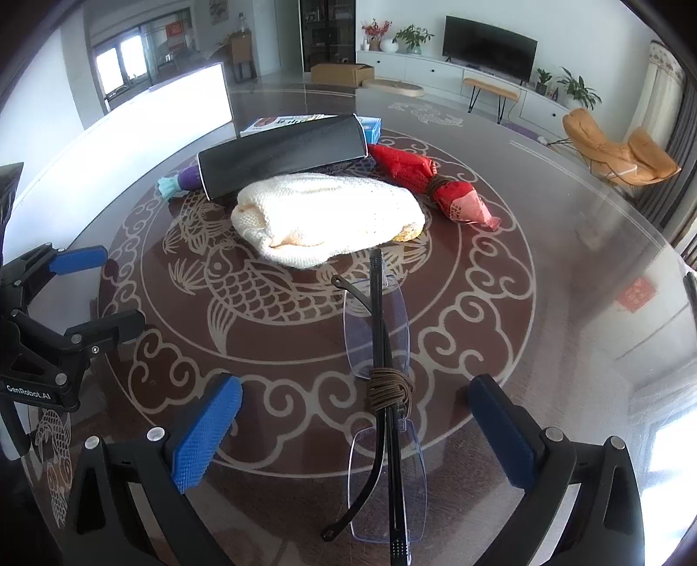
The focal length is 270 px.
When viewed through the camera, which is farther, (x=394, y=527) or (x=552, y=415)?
(x=552, y=415)

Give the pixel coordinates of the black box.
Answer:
[283, 153]

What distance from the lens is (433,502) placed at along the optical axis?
81 millimetres

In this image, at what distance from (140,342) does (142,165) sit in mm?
261

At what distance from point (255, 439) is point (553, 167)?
40.7 cm

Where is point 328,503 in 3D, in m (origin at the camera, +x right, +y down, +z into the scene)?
(-0.009, 0.079, 0.082)

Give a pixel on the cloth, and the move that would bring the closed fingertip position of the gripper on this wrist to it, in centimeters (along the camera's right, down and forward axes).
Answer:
[327, 218], offset (-1.3, -7.6, -0.5)

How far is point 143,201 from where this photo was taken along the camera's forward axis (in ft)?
0.644

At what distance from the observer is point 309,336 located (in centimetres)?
12.1

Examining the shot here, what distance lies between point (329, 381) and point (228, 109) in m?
0.391

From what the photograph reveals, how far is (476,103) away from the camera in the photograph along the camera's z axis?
170.5cm

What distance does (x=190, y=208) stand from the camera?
0.588ft

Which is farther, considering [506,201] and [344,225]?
[506,201]

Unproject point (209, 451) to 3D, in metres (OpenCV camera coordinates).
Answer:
(-0.049, 0.052, 0.072)

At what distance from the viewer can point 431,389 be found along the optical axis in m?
0.107

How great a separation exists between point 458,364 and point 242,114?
425mm

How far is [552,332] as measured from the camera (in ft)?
0.395

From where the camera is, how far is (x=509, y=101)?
1.500 m

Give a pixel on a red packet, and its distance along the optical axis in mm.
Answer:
[431, 183], 158 mm

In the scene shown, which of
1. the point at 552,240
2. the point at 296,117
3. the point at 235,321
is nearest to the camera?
the point at 235,321
